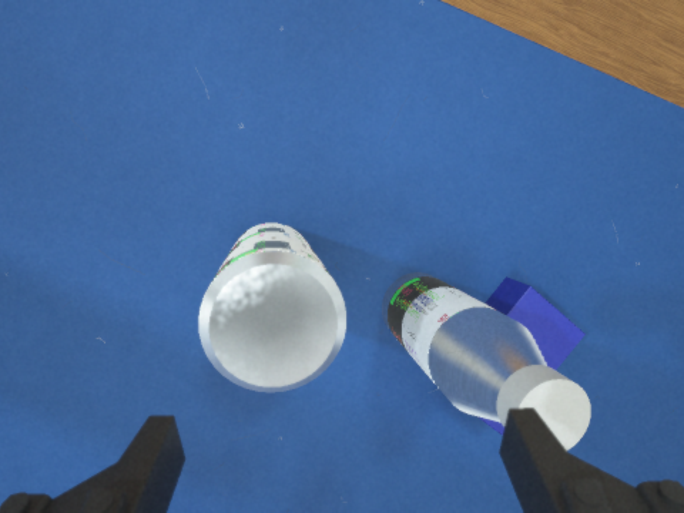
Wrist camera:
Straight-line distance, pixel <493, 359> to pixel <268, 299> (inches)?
3.8 inches.
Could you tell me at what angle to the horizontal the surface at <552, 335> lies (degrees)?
0 deg.
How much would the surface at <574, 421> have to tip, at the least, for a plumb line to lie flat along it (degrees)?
90 deg.
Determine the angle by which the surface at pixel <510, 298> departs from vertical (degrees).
1 deg.
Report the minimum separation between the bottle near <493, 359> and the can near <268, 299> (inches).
2.1 inches.
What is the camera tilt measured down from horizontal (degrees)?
77 deg.
